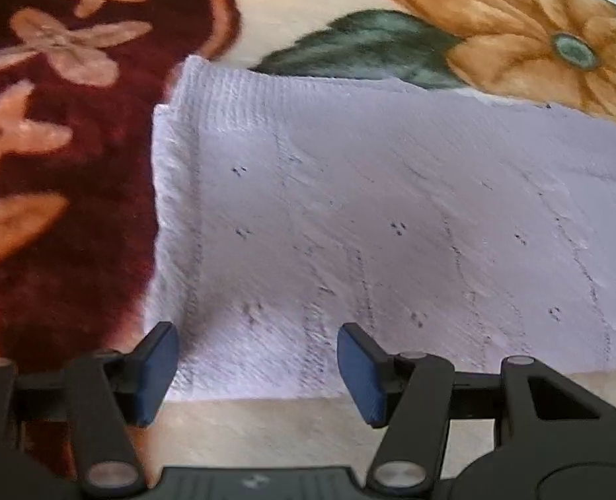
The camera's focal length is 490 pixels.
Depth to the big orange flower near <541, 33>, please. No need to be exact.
about 21 inches
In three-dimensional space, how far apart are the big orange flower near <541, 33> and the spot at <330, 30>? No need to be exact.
about 12 inches
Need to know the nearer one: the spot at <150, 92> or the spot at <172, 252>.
the spot at <172, 252>
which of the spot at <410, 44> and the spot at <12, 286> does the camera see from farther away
the spot at <410, 44>
